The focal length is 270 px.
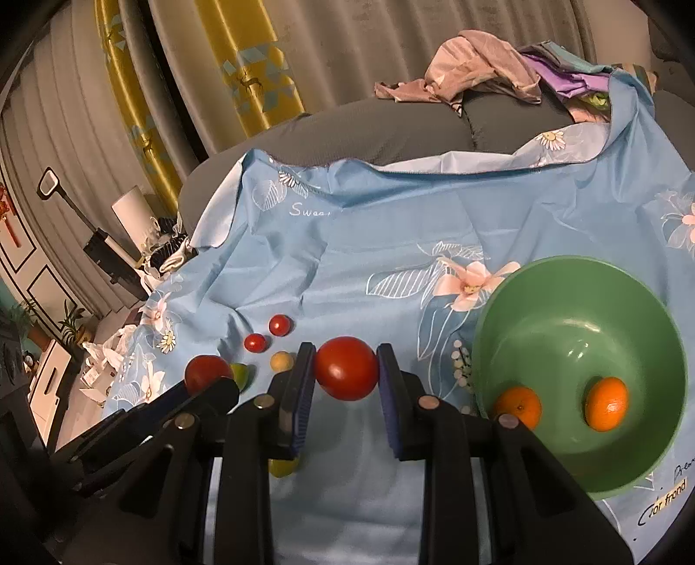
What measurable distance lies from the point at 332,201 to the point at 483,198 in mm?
301

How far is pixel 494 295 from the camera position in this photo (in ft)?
0.61

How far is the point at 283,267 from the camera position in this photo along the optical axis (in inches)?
15.45

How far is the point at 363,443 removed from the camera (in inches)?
8.17

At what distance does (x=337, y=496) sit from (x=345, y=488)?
0.034 feet

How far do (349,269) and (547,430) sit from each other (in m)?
0.31

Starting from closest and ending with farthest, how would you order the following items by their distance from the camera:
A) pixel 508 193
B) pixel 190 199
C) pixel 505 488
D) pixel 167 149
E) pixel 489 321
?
1. pixel 505 488
2. pixel 489 321
3. pixel 508 193
4. pixel 190 199
5. pixel 167 149

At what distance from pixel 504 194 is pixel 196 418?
51.8cm

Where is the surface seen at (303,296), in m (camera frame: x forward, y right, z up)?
(0.330, -0.056, -0.015)

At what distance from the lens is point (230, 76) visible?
0.71m

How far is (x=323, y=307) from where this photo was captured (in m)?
0.33

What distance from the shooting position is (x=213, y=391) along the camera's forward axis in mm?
116

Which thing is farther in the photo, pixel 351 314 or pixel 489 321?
pixel 351 314

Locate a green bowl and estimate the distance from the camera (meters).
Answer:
(565, 304), 0.199 meters

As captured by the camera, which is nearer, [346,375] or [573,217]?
[346,375]

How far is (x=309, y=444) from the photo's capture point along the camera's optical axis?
8.62 inches

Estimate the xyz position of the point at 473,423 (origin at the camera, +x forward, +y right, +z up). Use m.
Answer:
(0.070, 0.040, -0.044)

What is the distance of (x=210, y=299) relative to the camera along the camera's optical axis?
40.1 cm
